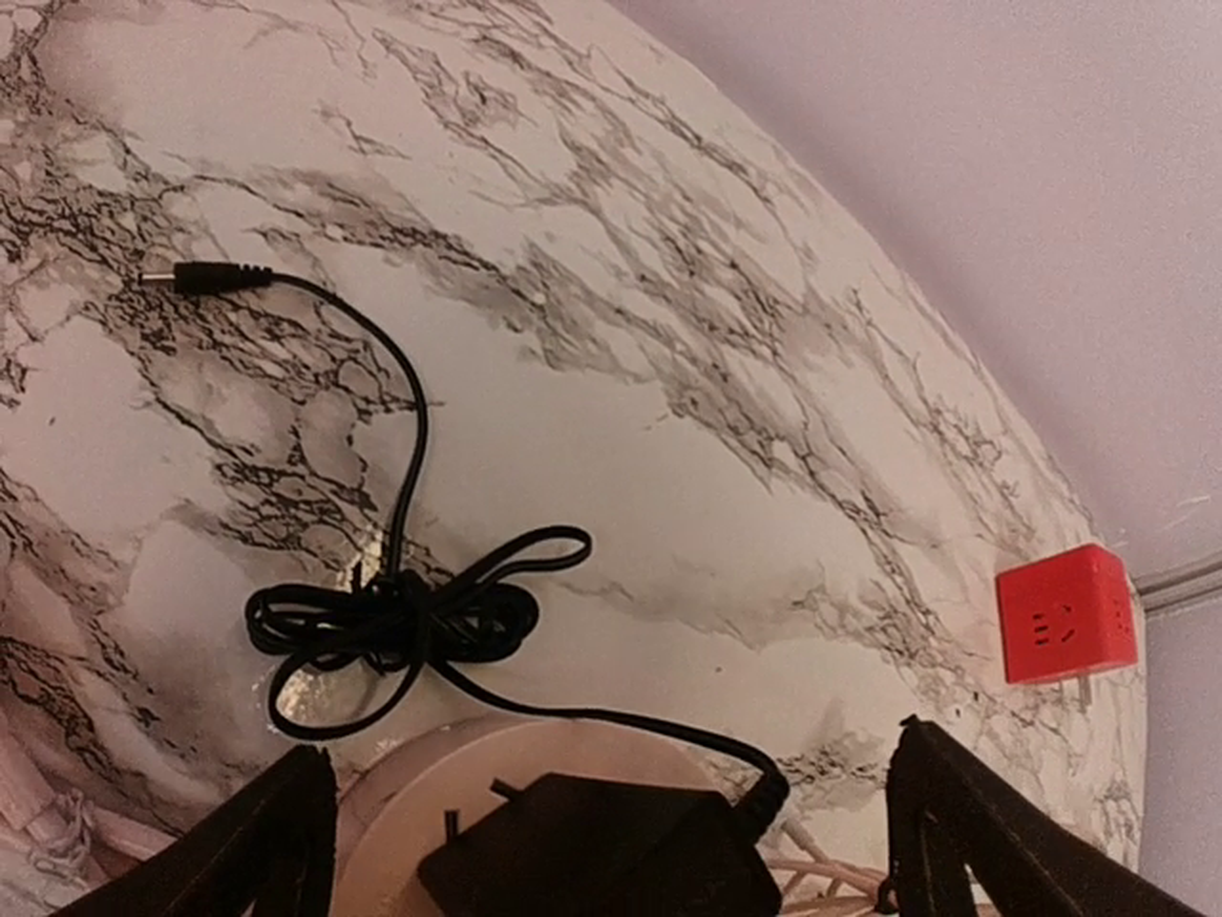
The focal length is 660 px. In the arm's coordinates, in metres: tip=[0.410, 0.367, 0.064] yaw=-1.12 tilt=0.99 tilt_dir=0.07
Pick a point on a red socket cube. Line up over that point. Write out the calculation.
Red socket cube: pixel (1066, 612)
Where the gripper would land: (499, 775)
Error right in the image ≈ 0.272 m
Error up in the image ≈ 0.043 m
Image right, in the arm's axes = (cos(yaw), sin(yaw)) = (cos(-1.12), sin(-1.12)) = (0.436, -0.900)
Image up, in the arm's axes = (-sin(yaw), cos(yaw)) = (0.900, 0.436)
Move = error right × image right + error up × image up = 0.272 × (0.436, -0.900) + 0.043 × (0.900, 0.436) = (0.157, -0.226) m
New position = tip + move = (0.410, 0.367) + (0.157, -0.226) = (0.567, 0.141) m
Length of the move = √(0.157² + (-0.226)²) = 0.275 m
Lined up to begin with (within 0.02 m)? 0.275 ≥ 0.02, so no
